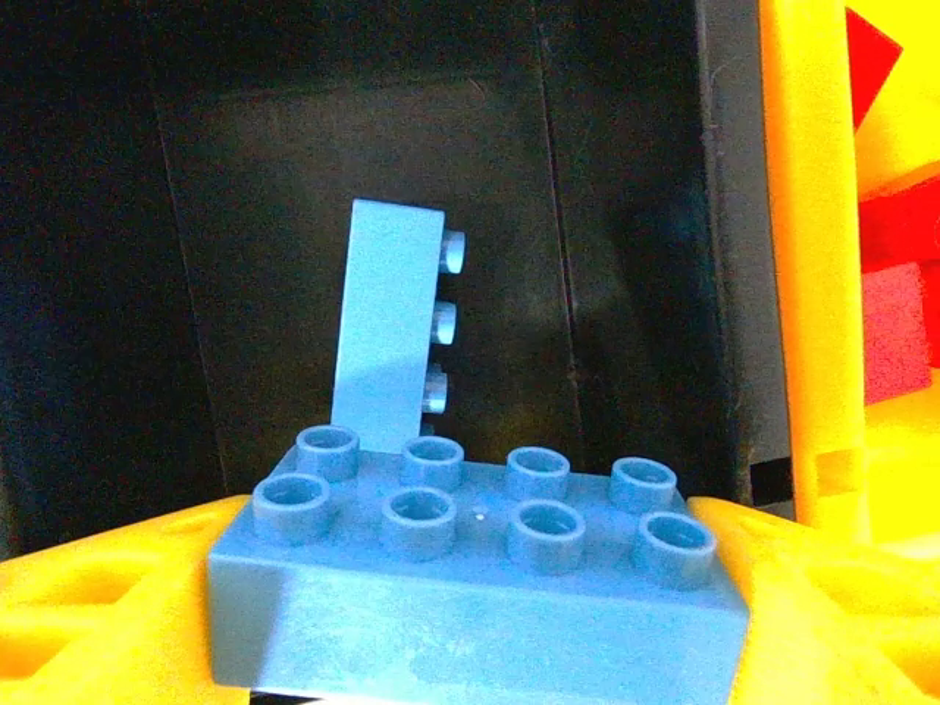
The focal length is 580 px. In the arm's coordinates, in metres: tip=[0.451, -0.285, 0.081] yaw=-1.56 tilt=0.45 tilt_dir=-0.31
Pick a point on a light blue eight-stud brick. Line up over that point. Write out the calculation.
Light blue eight-stud brick: pixel (470, 588)
Going straight down, the gripper lands at: (473, 529)
Offset right in the image ≈ -0.004 m
Offset up in the image ≈ 0.003 m
Image right, in the arm's axes = (cos(yaw), sin(yaw)) = (cos(-1.56), sin(-1.56)) = (0.011, -1.000)
Image up, in the arm's axes = (-sin(yaw), cos(yaw)) = (1.000, 0.011)
Move = offset right × image right + offset up × image up = -0.004 × (0.011, -1.000) + 0.003 × (1.000, 0.011) = (0.003, 0.004) m
Goal = tip + move = (0.451, -0.285) + (0.003, 0.004) = (0.454, -0.281) m
Distance to move = √(0.003² + 0.004²) = 0.005 m
Lined up to begin with (within 0.02 m)? 0.005 < 0.02, so yes
